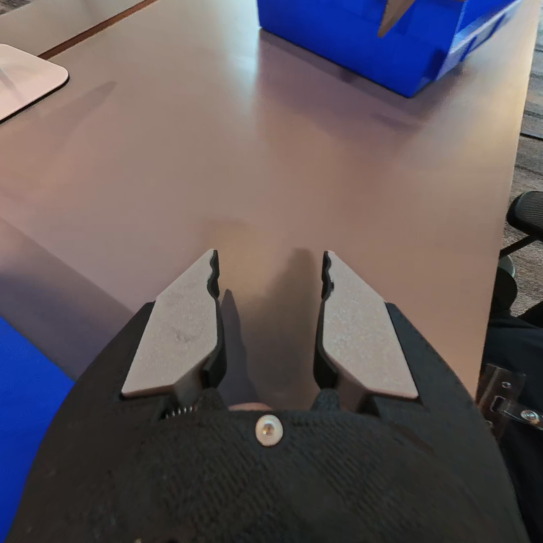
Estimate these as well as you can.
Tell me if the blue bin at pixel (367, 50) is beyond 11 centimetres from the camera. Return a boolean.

true

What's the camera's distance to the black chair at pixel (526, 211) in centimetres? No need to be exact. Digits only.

29

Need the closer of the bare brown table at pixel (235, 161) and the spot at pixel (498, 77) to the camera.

bare brown table at pixel (235, 161)

